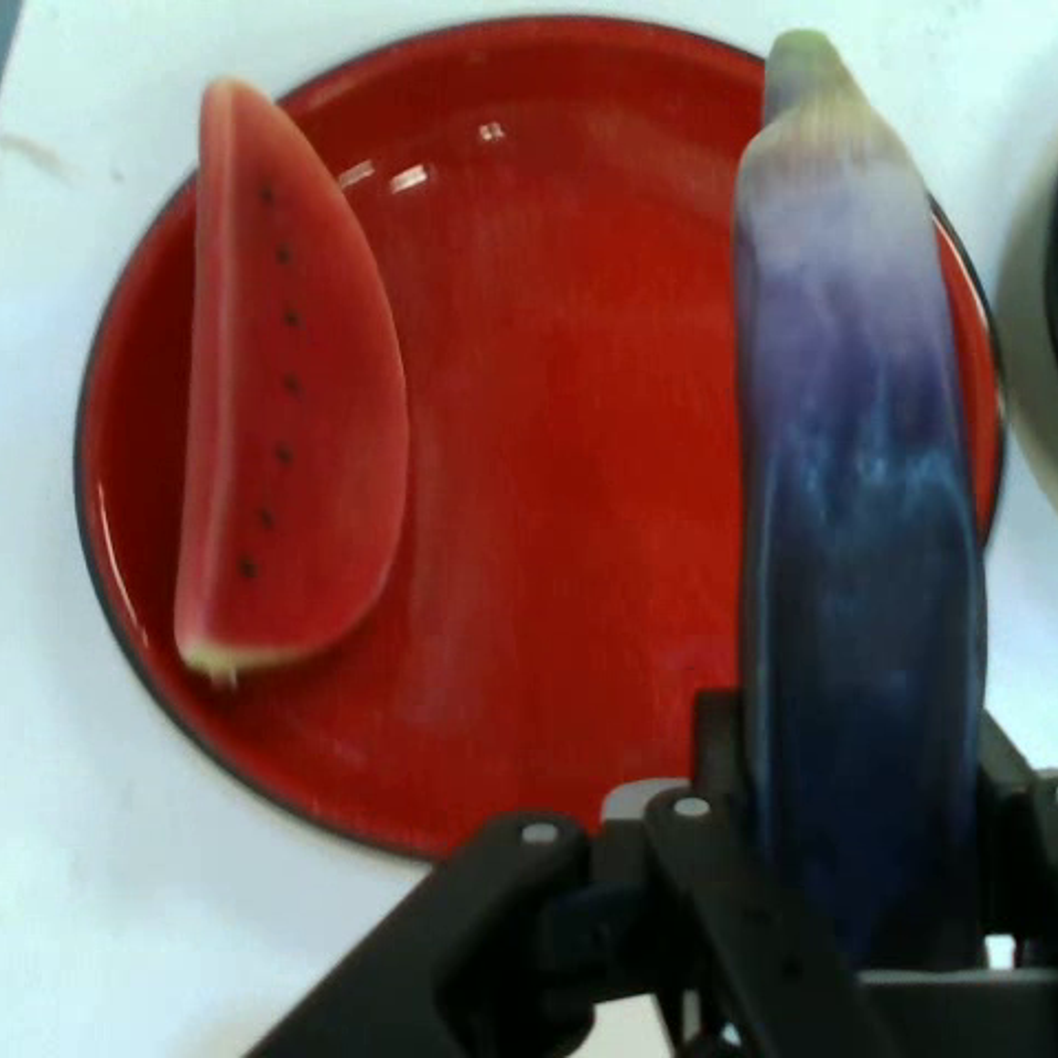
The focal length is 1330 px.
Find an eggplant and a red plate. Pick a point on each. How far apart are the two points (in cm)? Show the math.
Eggplant: at (854, 571), depth ≈ 14.9 cm
Red plate: at (545, 598), depth ≈ 37.2 cm
Difference across the image ≈ 4.5 cm
Depth difference = 37.2 - 14.9 = 22.3 cm
Distance = √(difference across the image² + depth difference²) = √(4.5² + 22.3²) = 22.7 cm
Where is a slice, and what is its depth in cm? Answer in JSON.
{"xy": [292, 497], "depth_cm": 32.4}
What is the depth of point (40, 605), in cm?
38.4
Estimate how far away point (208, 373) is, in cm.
31.5
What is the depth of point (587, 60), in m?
0.393
